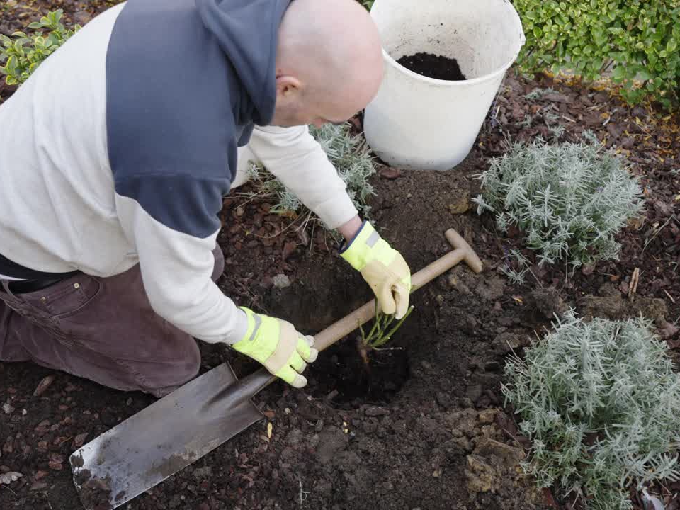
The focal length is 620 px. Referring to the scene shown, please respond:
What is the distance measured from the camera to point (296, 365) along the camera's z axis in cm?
215

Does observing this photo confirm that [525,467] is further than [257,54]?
Yes

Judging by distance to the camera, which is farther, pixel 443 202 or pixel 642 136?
pixel 642 136

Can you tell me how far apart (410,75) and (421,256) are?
2.43 feet

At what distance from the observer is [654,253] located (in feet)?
9.03

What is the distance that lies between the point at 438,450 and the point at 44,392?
1.43 m

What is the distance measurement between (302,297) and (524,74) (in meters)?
1.75

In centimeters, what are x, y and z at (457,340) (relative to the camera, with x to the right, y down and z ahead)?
(45, 33, 244)

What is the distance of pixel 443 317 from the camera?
2501 millimetres

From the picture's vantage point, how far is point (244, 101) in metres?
1.43

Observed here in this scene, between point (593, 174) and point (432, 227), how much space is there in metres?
0.71

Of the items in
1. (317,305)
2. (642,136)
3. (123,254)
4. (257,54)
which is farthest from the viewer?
(642,136)

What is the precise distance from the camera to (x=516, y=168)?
271 centimetres

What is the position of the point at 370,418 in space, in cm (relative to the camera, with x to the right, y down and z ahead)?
(11, 60, 226)

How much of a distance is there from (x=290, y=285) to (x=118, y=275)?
78 cm

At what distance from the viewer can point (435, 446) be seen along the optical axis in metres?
2.14

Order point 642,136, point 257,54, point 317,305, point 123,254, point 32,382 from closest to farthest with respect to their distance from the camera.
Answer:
point 257,54
point 123,254
point 32,382
point 317,305
point 642,136

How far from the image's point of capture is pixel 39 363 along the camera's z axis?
7.20 feet

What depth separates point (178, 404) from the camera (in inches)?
86.9

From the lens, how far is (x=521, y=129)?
10.0 feet

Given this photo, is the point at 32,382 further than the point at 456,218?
No

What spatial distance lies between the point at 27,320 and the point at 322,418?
3.73ft

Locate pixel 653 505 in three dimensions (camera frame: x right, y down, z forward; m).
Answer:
(1.04, 0.83, 2.11)
